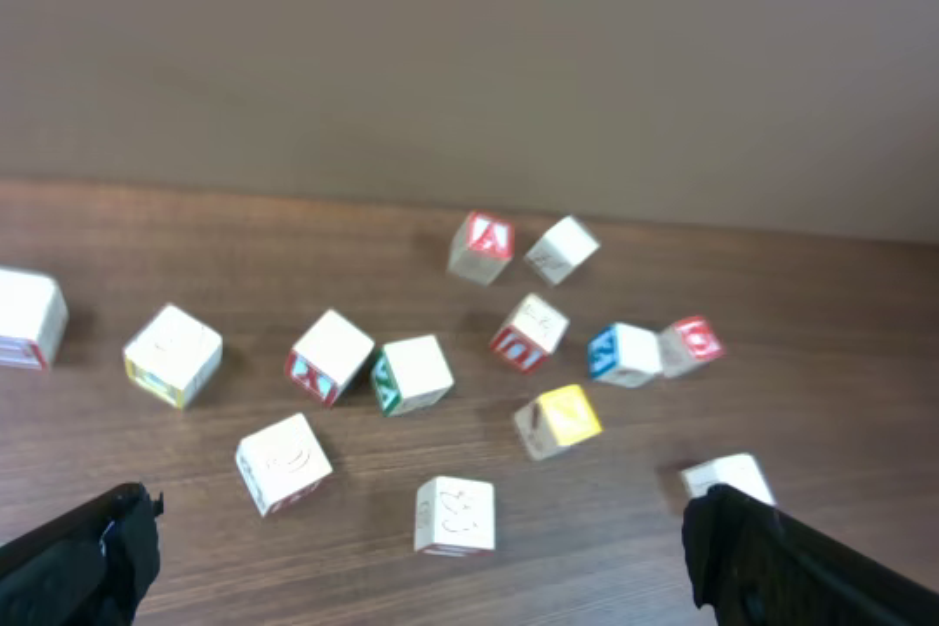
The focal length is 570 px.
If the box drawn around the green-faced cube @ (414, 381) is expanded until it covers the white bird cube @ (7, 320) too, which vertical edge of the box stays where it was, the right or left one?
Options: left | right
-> right
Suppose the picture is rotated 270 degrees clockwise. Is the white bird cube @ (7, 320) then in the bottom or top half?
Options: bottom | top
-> bottom
